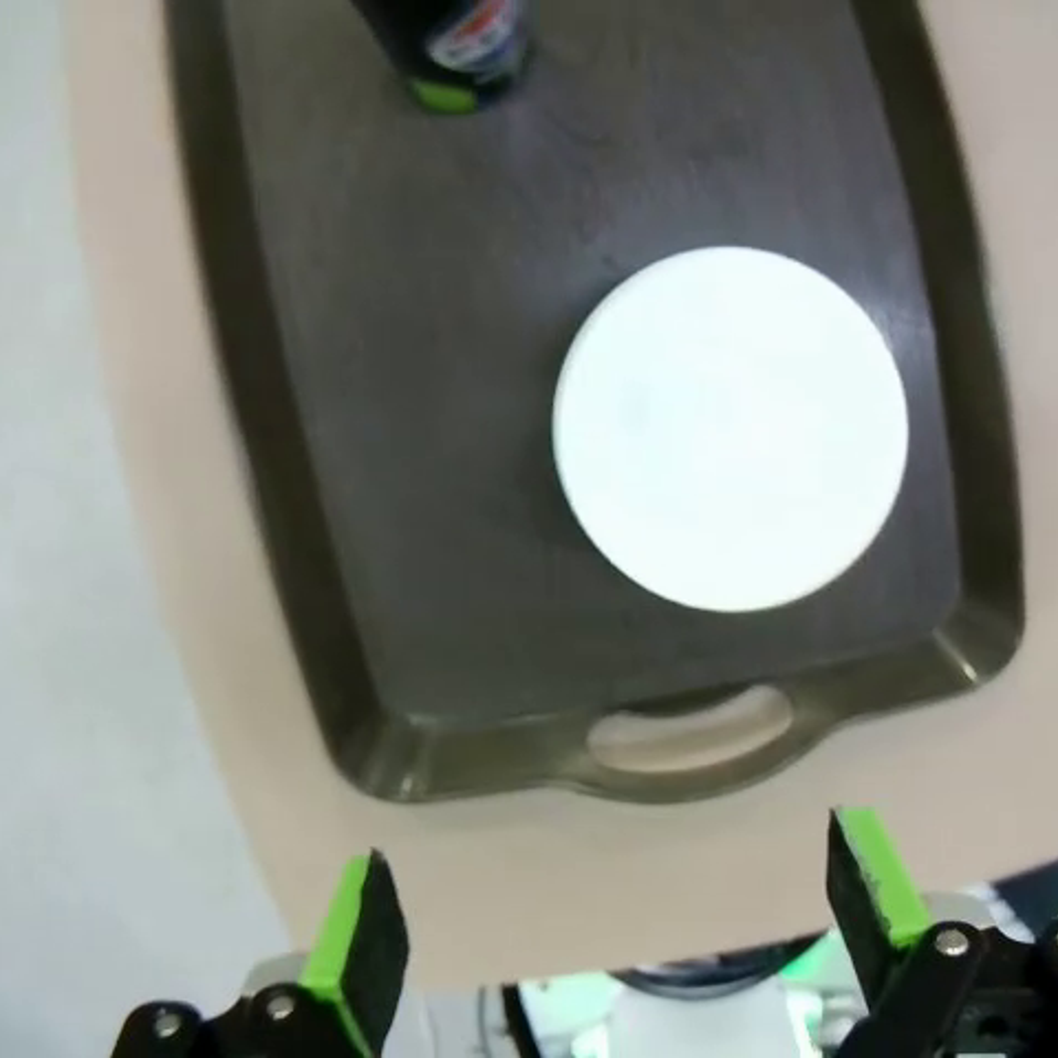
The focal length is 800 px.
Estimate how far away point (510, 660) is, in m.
0.32
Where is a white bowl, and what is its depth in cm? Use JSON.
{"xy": [730, 419], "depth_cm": 24.5}
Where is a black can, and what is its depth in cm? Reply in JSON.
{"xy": [459, 49], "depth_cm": 19.8}
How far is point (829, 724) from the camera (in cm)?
30.3
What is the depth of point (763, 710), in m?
0.32
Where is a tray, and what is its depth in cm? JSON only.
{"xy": [406, 263], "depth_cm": 28.0}
